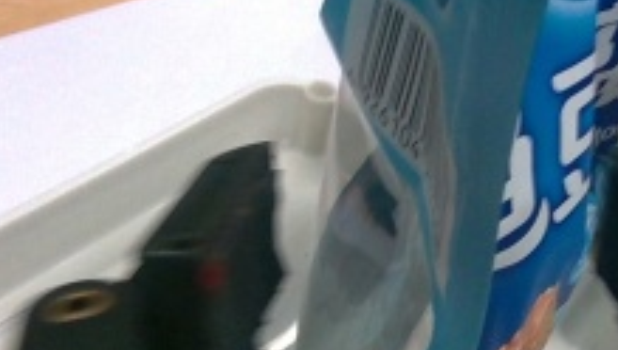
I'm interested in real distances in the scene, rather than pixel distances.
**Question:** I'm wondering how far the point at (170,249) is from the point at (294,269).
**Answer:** 197 mm

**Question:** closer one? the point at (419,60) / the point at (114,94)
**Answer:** The point at (419,60)

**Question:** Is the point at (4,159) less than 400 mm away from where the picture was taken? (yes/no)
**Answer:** Yes

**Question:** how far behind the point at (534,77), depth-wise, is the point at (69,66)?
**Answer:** 245 mm

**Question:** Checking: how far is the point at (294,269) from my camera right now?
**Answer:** 270 mm

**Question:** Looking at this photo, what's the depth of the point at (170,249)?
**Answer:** 76 mm

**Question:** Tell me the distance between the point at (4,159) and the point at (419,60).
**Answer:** 259 mm

